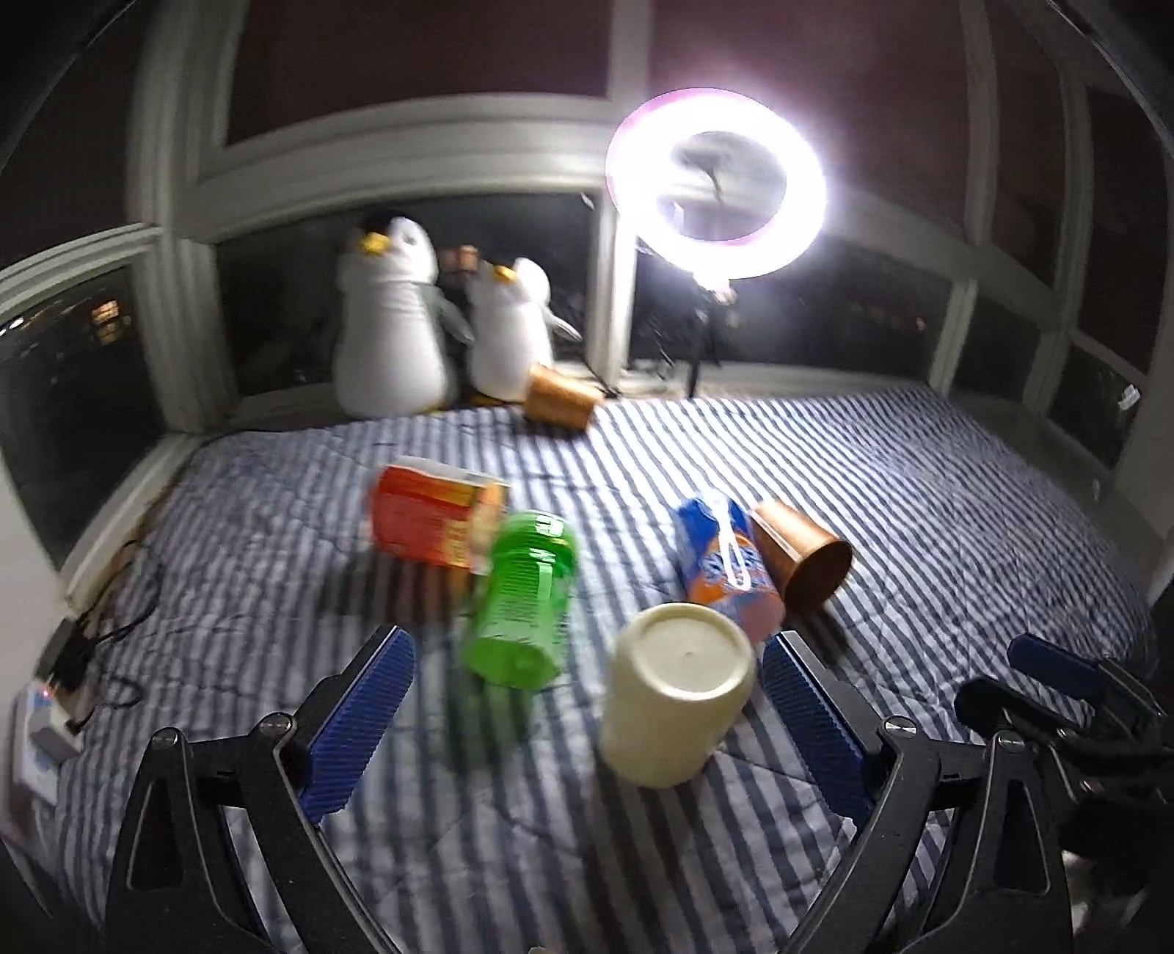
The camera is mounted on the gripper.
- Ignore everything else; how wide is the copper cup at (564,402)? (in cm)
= 5.9
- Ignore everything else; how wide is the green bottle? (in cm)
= 5.2
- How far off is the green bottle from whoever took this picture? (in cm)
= 25.0
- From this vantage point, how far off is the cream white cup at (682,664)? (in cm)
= 19.9
